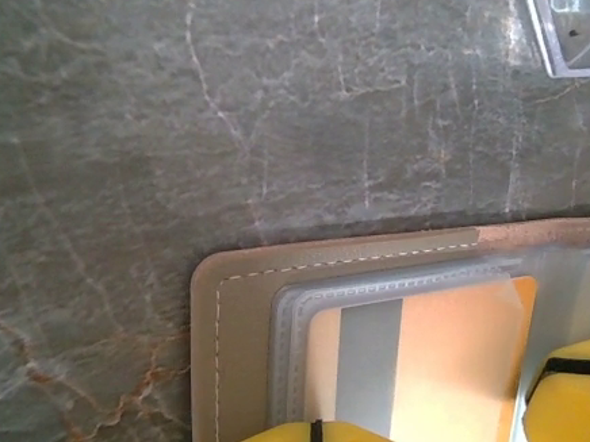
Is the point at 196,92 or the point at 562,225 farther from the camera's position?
the point at 562,225

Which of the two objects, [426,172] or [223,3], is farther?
[426,172]

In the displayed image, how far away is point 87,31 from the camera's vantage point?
0.220 feet

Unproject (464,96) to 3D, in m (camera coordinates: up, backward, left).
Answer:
(0.023, -0.098, -0.031)

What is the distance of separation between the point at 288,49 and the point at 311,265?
35 mm

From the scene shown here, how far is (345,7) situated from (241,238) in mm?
39

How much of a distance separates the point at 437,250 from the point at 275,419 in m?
0.045

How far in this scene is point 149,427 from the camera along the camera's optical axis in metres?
0.086

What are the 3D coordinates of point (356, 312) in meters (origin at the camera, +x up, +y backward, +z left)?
(-0.017, -0.095, -0.011)

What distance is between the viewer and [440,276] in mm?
103

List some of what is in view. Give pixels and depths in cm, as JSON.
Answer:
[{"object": "orange credit card", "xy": [451, 358], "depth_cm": 10.9}, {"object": "beige fold-open wallet", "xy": [234, 331], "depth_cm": 8.7}]

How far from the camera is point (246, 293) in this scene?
3.39 inches

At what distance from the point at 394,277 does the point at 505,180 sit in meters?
0.034

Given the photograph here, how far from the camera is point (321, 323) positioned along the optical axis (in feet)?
0.301

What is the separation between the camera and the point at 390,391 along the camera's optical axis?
0.103 meters

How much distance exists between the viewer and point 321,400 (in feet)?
0.315

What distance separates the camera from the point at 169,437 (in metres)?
0.089
